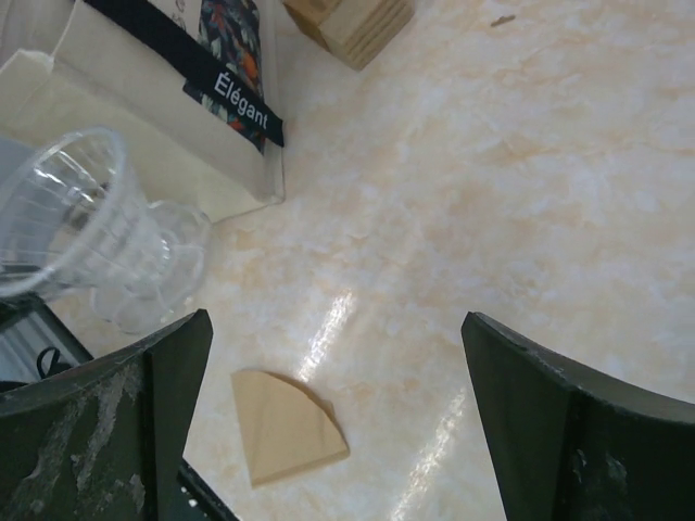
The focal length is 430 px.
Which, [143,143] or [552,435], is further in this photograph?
[143,143]

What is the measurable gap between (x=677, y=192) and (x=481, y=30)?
0.847ft

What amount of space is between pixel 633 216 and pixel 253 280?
38.1cm

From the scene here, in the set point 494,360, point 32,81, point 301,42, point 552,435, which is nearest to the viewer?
point 552,435

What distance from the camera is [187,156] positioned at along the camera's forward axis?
0.425 m

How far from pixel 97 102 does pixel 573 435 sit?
1.298ft

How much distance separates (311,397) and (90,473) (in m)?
0.361

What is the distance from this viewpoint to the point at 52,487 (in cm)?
6.8

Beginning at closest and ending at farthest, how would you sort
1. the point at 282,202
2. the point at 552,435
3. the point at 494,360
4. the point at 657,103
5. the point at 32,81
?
the point at 552,435, the point at 494,360, the point at 32,81, the point at 657,103, the point at 282,202

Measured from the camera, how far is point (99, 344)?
0.572 m

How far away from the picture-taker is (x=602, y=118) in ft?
1.258

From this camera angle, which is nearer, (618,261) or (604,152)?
(618,261)

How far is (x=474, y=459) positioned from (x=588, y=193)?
0.250m

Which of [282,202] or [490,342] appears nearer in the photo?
[490,342]

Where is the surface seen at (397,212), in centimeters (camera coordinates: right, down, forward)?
(5.2, -5.4, 44.2)

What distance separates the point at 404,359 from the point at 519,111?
268 millimetres

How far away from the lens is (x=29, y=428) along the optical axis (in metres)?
0.062

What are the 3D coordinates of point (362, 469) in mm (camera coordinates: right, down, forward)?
(14, 188, 388)

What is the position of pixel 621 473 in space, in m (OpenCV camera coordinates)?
(0.043, 0.033, 0.066)

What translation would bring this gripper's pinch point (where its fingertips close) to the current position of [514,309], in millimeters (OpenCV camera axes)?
(150, 20, 222)

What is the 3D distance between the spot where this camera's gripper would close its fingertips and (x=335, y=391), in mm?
289

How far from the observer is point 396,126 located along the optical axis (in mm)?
471

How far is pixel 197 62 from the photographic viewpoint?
15.57 inches

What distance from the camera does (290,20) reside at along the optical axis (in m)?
0.587

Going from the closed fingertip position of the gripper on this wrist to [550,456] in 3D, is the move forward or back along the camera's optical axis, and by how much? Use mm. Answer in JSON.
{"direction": "back", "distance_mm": 60}

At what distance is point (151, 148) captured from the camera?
16.18 inches

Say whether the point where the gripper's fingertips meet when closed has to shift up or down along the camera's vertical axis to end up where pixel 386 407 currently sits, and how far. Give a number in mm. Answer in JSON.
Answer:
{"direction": "down", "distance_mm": 113}
